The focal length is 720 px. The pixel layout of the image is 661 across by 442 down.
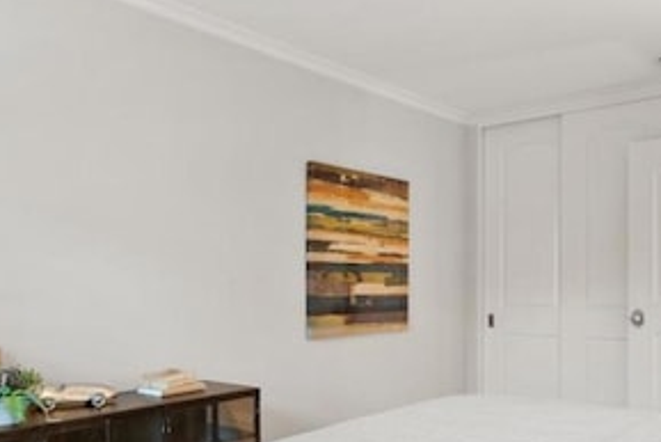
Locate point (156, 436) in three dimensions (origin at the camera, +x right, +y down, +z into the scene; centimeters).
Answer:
(-65, 80, 259)

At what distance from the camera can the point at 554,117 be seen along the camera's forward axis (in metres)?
5.08

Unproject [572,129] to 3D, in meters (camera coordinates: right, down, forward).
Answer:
(1.59, -0.59, 4.96)

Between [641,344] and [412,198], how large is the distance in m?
1.64

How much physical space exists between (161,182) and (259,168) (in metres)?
0.65

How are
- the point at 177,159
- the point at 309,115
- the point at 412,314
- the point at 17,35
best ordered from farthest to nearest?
1. the point at 412,314
2. the point at 309,115
3. the point at 177,159
4. the point at 17,35

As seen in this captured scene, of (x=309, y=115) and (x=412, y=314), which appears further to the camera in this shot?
(x=412, y=314)

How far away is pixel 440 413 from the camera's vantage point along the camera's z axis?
2402 millimetres

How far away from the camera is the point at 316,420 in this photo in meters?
3.97

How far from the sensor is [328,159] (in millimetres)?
4175

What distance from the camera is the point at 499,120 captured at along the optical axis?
17.4ft

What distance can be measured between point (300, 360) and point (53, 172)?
5.61 ft

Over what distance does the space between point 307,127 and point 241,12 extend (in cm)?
82

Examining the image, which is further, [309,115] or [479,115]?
[479,115]

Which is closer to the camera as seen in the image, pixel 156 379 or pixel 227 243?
pixel 156 379

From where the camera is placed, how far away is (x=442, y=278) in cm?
510

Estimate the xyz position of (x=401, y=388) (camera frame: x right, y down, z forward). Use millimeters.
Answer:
(452, 1087, 4638)

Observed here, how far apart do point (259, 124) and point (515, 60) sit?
1507 mm

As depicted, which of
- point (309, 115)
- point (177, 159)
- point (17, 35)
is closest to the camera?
point (17, 35)

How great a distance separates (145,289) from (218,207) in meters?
0.59

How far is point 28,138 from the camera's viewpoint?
2724mm

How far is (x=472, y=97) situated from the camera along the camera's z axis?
491 centimetres

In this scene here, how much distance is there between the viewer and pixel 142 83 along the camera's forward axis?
10.4 ft
